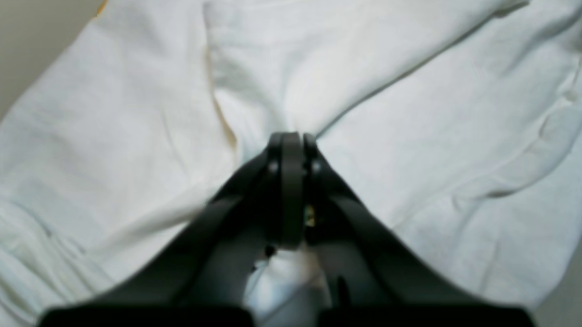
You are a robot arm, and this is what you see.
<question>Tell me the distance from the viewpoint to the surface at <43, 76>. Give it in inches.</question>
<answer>I'd say 5.0 inches.</answer>
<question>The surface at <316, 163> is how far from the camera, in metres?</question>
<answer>I'd estimate 0.098 metres.</answer>
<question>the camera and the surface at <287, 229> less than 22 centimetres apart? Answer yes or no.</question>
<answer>Yes</answer>
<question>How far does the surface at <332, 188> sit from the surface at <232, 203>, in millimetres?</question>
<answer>Estimated: 32 millimetres.</answer>
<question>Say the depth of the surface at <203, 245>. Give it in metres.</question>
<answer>Depth: 0.064 metres.</answer>
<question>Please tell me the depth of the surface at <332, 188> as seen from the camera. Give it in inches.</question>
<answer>About 3.5 inches from the camera.</answer>
